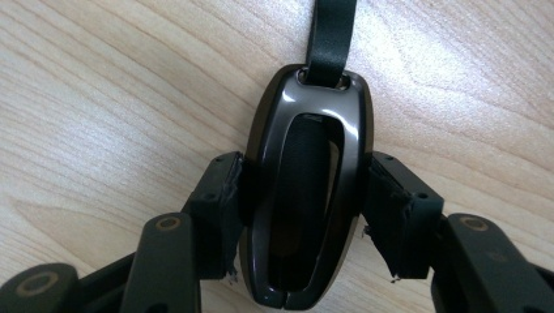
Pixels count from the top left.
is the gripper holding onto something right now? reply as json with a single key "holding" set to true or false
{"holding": true}
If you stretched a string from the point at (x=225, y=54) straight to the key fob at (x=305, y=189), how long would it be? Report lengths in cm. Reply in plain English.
Between the point at (x=225, y=54) and the key fob at (x=305, y=189), the distance is 5.5 centimetres.
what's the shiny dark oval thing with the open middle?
it looks like a key fob case.
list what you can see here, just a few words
key fob case, black strap, gripper fingers, wooden surface
